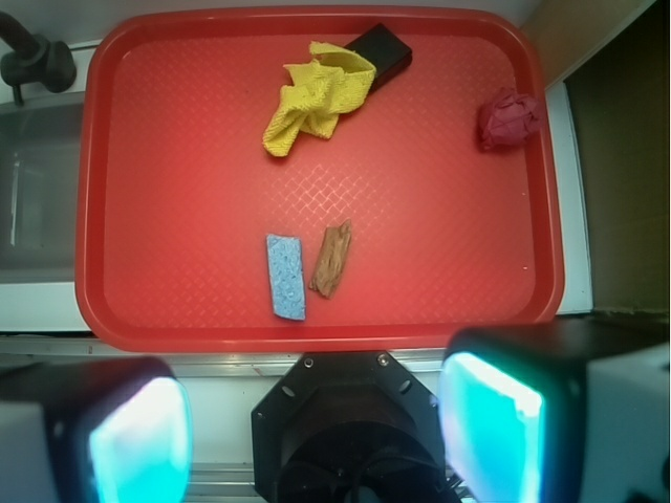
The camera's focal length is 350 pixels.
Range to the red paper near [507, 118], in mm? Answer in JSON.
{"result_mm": 275}
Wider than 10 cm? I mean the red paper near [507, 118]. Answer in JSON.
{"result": false}
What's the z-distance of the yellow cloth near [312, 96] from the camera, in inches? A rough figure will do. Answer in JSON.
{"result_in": 11}
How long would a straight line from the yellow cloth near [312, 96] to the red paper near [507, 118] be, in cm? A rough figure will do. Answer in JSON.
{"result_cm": 16}
